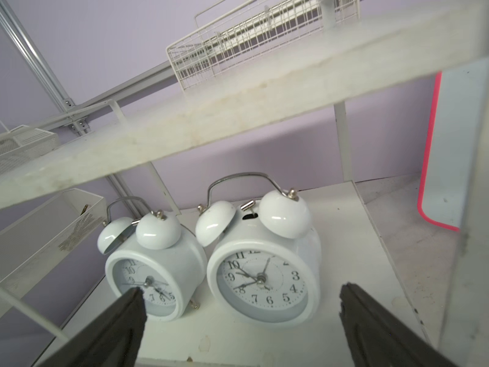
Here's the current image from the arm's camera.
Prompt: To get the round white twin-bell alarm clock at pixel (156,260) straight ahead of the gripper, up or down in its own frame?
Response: It's down in the gripper's frame.

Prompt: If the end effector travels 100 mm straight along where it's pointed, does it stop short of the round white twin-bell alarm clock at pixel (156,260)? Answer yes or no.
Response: No.

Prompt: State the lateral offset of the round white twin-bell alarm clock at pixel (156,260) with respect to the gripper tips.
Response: Maybe 0.070 m left.

